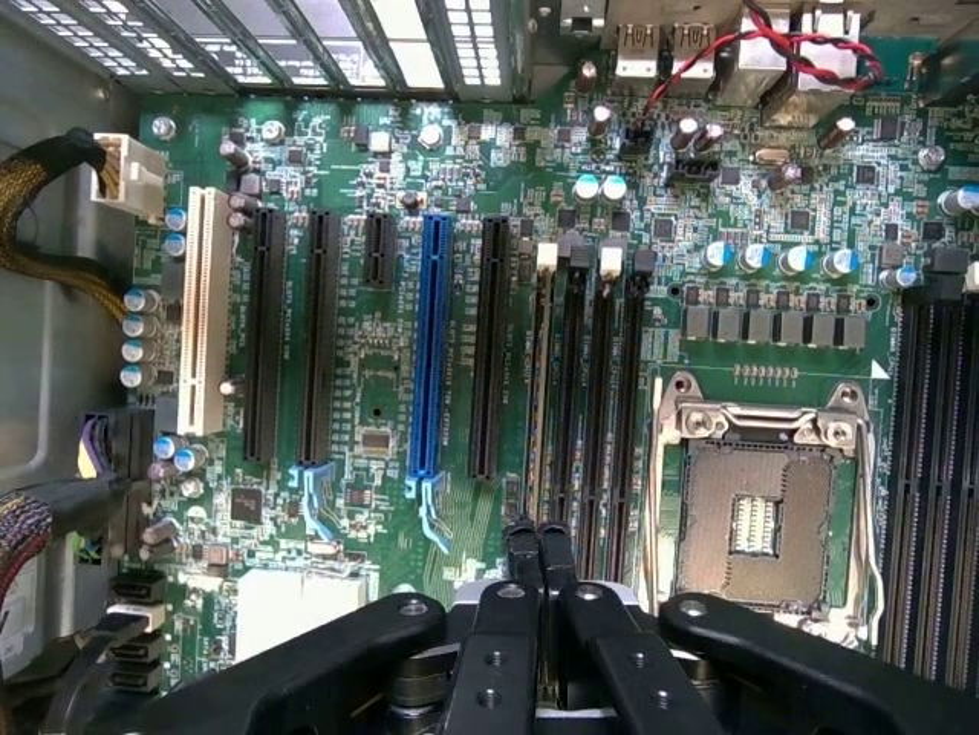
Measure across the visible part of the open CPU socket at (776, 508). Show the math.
Actual size ≈ 7.5 cm
Edges: (650, 500), (870, 515)
Size in pixels = √((870 - 650)² + (515 - 500)²) = 221 px
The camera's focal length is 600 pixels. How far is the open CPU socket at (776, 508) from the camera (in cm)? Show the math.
Depth = focal length · actual size / size in pixels = 600 · 7.5 / 221 = 20.4 cm
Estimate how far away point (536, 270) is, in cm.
21.2
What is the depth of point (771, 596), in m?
0.207
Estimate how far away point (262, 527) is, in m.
0.223
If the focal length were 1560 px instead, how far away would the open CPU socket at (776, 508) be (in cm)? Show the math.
Depth = focal length · actual size / size in pixels = 1560 · 7.5 / 221 = 52.9 cm
